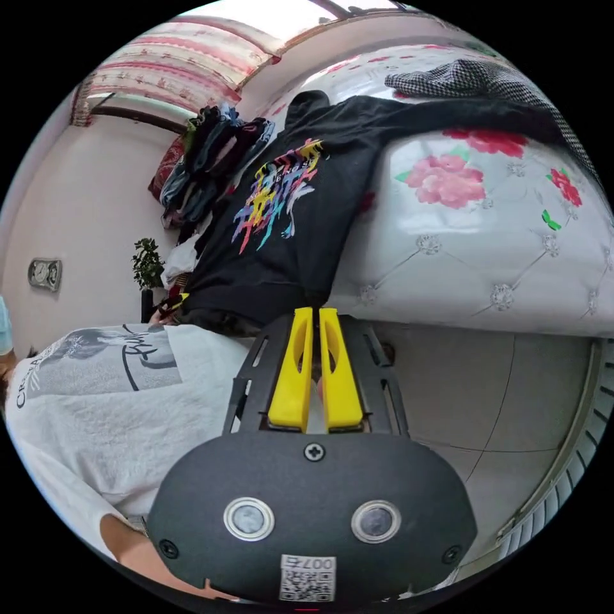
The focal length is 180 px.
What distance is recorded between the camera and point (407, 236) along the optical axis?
0.19 metres

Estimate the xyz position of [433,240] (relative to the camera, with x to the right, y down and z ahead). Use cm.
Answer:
(14.3, -8.1, 16.6)

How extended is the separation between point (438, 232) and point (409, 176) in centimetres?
11.0

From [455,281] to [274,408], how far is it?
0.653ft

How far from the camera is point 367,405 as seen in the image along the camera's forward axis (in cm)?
6.2

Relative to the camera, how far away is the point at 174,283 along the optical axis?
92.2cm

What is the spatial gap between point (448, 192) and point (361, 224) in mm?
133

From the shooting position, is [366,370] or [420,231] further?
[420,231]

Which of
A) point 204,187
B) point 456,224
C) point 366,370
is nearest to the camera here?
point 366,370

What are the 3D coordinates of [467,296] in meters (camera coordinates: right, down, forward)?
(0.163, -0.016, 0.140)

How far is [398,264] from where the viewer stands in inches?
7.50

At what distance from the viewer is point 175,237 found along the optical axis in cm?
139.4

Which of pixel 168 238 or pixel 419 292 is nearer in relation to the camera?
pixel 419 292

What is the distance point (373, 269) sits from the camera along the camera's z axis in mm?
209

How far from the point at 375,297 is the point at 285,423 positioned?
18.5 centimetres

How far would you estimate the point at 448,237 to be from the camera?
0.15 m

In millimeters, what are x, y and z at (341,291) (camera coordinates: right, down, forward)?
(44, -28, 238)

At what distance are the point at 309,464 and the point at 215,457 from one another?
1.18 inches

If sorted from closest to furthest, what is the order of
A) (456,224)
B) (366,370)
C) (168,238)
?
1. (366,370)
2. (456,224)
3. (168,238)

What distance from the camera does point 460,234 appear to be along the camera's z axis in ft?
0.48

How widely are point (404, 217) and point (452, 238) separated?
0.07 metres

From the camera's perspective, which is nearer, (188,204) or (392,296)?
(392,296)

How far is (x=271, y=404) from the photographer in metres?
0.06
